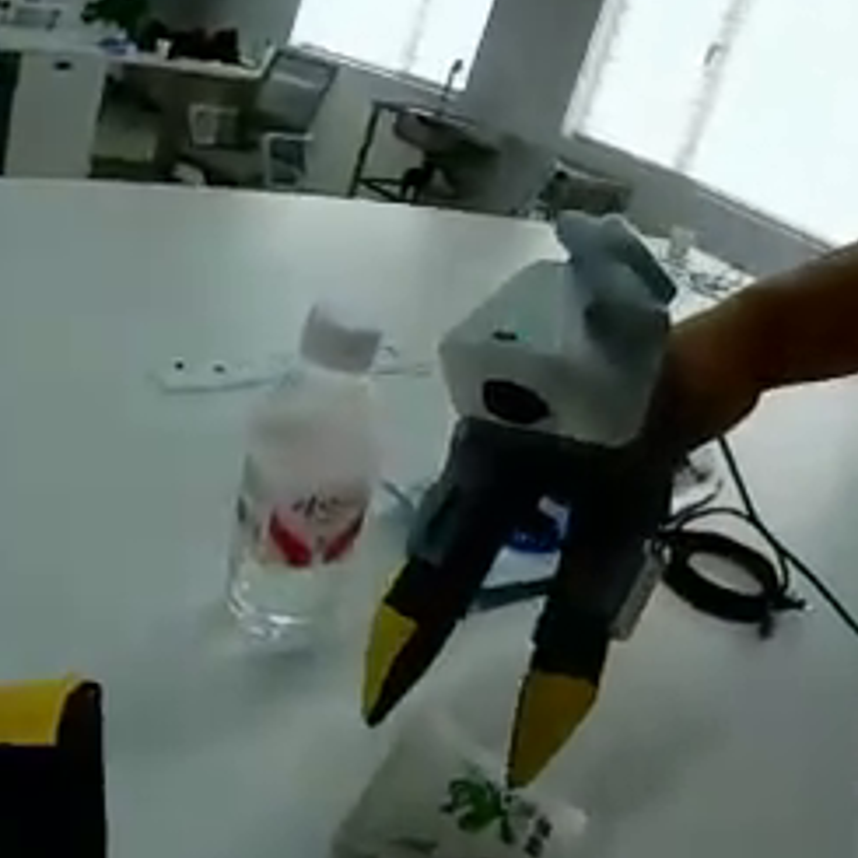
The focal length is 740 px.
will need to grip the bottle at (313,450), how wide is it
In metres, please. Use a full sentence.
A grasp on the bottle at (313,450) requires a jaw opening of about 0.058 m.
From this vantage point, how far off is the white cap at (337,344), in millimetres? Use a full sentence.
From where the picture was taken, the white cap at (337,344) is about 293 mm away.
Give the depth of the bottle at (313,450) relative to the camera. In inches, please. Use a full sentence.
From the viewpoint of this photo, the bottle at (313,450) is 11.9 in away.
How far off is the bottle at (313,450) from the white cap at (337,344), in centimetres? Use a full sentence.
The bottle at (313,450) lies at a distance from the white cap at (337,344) of about 4.6 cm.
